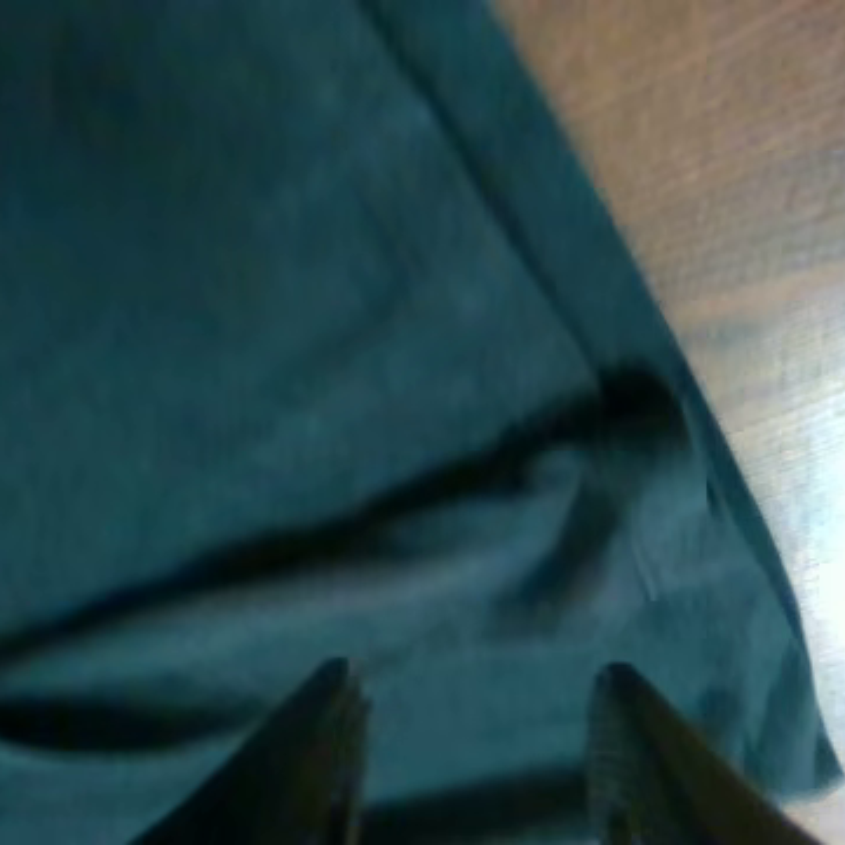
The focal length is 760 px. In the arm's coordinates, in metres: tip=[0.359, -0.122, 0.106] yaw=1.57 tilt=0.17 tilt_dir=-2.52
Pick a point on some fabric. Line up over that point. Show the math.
Fabric: pixel (153, 355)
Where the gripper would land: (519, 425)
Error right in the image ≈ -0.102 m
Error up in the image ≈ 0.017 m
Image right, in the arm's axes = (cos(yaw), sin(yaw)) = (cos(1.57), sin(1.57)) = (0.001, 1.000)
Image up, in the arm's axes = (-sin(yaw), cos(yaw)) = (-1.000, 0.001)
Move = error right · image right + error up · image up = -0.102 · (0.001, 1.000) + 0.017 · (-1.000, 0.001) = (-0.017, -0.102) m
Goal = tip + move = (0.359, -0.122) + (-0.017, -0.102) = (0.342, -0.224) m
Distance to move = √((-0.017)² + (-0.102)²) = 0.103 m
Lined up before moving (within 0.02 m)? 0.103 ≥ 0.02, so no
